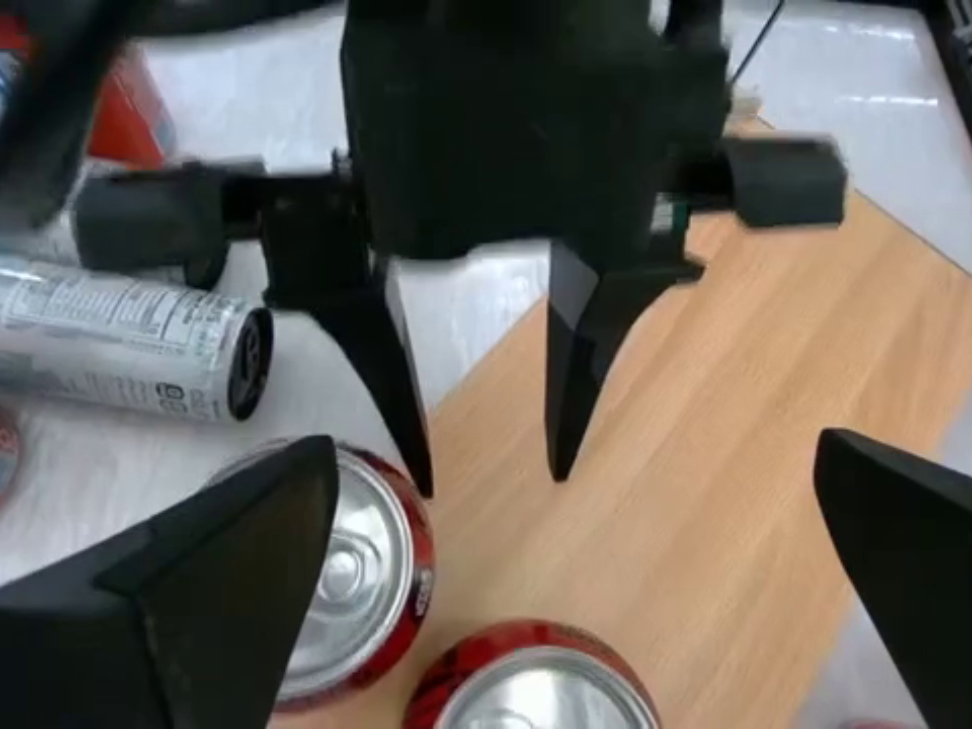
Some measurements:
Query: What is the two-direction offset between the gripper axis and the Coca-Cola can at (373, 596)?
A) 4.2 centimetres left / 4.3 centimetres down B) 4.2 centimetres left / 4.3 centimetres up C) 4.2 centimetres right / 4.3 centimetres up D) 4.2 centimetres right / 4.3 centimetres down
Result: A
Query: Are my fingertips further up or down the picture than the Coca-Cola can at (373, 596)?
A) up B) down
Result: A
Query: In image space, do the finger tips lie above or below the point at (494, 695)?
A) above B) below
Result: A
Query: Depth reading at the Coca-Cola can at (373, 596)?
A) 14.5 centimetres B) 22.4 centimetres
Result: A
